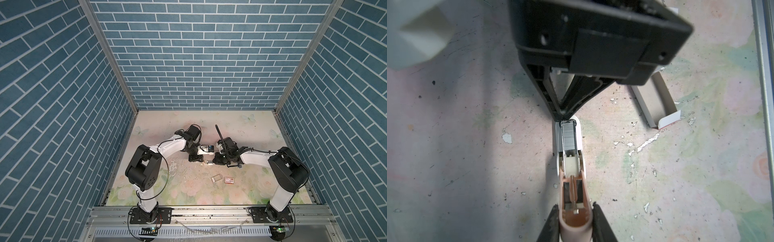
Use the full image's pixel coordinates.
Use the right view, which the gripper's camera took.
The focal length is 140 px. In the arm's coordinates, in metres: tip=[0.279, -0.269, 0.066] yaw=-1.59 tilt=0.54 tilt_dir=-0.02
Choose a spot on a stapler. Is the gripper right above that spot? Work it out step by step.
Stapler: at (557, 138)
Where the gripper would land: (573, 210)
Gap right in the picture ~ -0.018 m
Gap up in the picture ~ 0.048 m
Picture right, in the arm's axes = (cos(yaw), sin(yaw)) = (cos(-1.59), sin(-1.59)) = (-0.019, -1.000)
Picture up, in the arm's axes = (-sin(yaw), cos(yaw)) = (1.000, -0.019)
Move = gap right * picture right + gap up * picture up = -0.018 * (-0.019, -1.000) + 0.048 * (1.000, -0.019) = (0.048, 0.017) m
Target = tip + move = (0.279, -0.269) + (0.048, 0.017) = (0.327, -0.252) m
Length of the move = sqrt(0.048**2 + 0.017**2) = 0.051 m
Lined up (within 0.02 m)? 0.051 >= 0.02, so no
